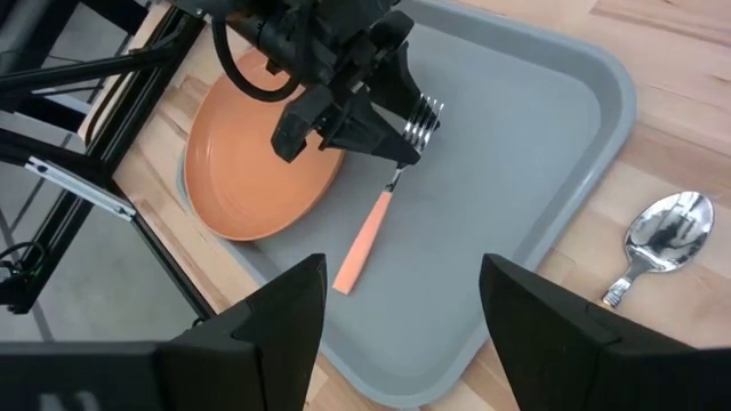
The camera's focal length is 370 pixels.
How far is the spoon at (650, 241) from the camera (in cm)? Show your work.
Actual size ~ 4.3 cm
Opposite edges: (636, 218), (669, 271)
Size in pixels = sqrt((669 - 636)**2 + (271 - 218)**2) = 62 px
Depth = focal length * actual size / size in pixels = 370 * 4.3 / 62 = 25.7 cm
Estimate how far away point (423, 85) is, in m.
0.39
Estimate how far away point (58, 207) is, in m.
0.64
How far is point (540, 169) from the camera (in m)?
0.32
